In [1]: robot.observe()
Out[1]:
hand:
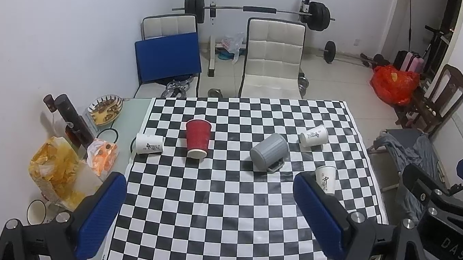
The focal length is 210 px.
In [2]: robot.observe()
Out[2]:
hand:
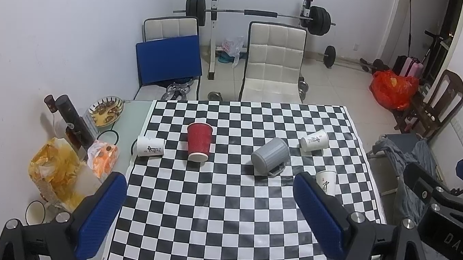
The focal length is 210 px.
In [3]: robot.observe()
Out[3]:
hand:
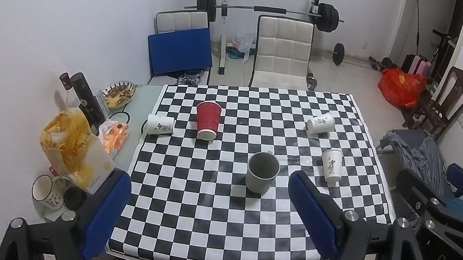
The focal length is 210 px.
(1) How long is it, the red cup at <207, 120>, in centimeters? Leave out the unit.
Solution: 13.6
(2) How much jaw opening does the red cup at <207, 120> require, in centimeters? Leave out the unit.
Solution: 7.9
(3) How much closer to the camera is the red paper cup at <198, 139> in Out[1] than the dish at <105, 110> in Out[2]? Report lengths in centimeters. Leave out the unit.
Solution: 18.0
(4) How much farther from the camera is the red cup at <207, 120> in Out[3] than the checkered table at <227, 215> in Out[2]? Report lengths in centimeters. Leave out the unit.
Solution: 13.6
